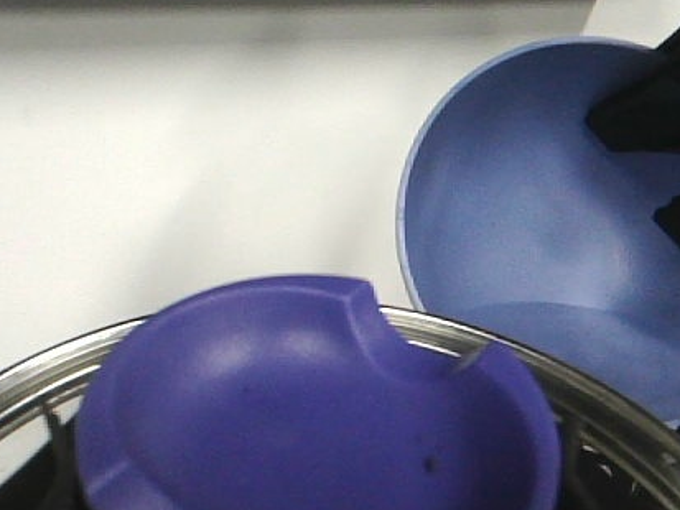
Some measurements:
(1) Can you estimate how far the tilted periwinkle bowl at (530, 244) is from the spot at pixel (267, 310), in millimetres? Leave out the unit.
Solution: 234
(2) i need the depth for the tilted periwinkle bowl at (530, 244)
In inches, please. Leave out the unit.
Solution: 13.5
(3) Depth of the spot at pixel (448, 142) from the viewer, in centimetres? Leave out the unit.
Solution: 31.6
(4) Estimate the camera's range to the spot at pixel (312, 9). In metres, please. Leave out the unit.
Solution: 0.467
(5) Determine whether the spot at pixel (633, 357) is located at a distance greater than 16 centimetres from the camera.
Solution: Yes
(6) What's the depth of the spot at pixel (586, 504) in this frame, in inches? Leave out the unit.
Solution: 3.9
